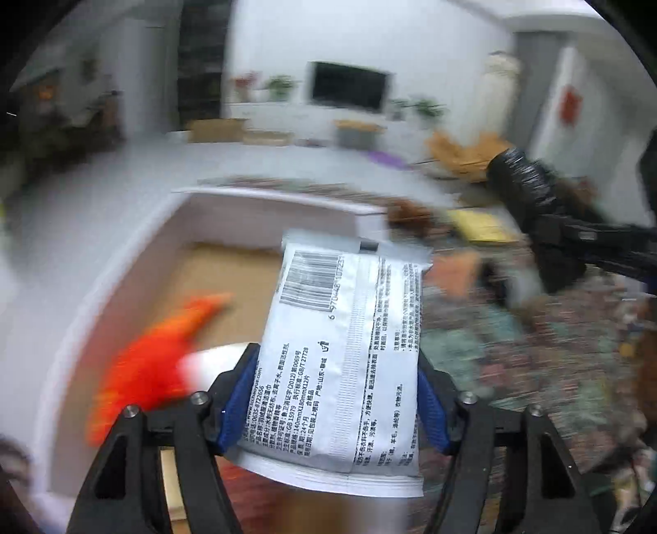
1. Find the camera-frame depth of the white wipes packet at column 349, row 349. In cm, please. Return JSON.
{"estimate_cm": 11.0}
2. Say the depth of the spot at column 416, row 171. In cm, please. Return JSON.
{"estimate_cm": 222.7}
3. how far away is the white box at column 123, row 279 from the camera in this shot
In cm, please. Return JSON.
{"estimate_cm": 24.4}
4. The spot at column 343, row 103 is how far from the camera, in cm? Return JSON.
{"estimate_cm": 220.8}
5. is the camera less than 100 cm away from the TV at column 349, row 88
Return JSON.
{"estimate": false}
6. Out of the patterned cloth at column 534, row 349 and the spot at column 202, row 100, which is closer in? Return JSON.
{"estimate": "patterned cloth at column 534, row 349"}
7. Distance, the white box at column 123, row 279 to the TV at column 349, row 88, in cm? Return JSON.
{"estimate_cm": 278.2}
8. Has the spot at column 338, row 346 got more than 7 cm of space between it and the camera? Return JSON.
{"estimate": true}
